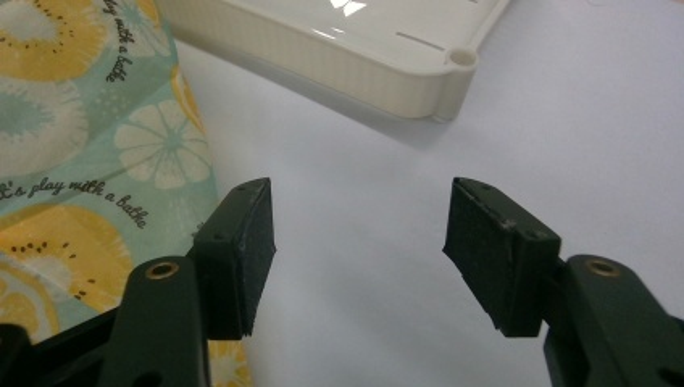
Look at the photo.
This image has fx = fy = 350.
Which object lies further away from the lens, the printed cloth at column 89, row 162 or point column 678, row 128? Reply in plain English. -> Point column 678, row 128, I'd say.
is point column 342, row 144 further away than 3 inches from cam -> Yes
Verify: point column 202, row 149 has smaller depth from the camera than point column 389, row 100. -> Yes
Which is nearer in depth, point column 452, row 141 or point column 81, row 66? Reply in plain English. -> The closer one is point column 81, row 66.
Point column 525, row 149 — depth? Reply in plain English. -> Around 7.6 inches.
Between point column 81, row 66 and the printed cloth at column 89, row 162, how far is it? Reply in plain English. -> Approximately 1.5 inches.
